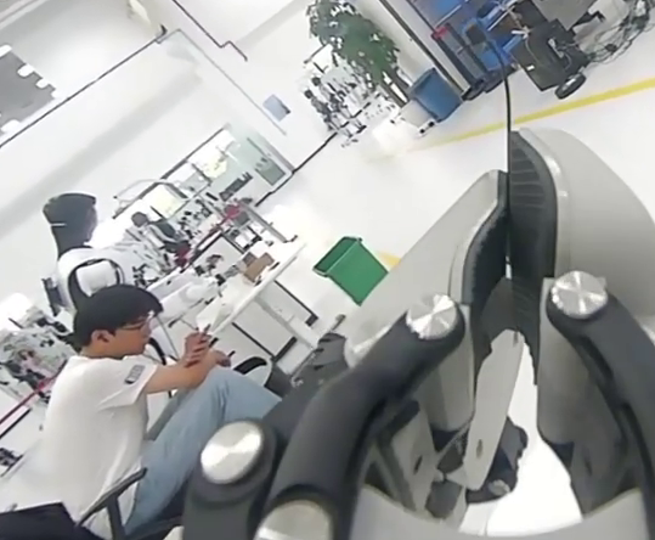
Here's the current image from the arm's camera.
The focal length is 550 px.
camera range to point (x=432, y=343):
0.08 m
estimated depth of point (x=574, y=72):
3.36 m
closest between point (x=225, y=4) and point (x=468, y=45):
point (x=468, y=45)
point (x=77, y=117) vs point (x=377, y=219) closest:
point (x=377, y=219)
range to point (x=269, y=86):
6.60 m
